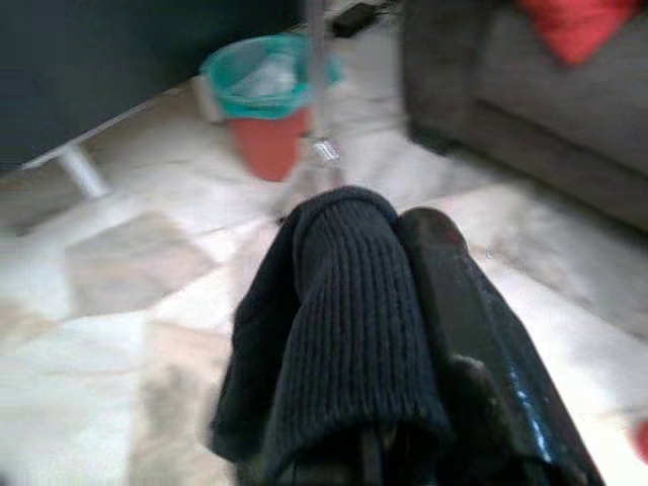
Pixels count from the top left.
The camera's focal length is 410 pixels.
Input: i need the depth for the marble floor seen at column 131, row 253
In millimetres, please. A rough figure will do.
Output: ~907 mm
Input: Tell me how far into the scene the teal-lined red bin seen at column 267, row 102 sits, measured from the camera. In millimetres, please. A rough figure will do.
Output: ~815 mm
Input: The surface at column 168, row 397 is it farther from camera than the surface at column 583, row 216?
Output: No
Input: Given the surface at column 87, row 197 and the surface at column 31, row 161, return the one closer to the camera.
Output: The surface at column 31, row 161
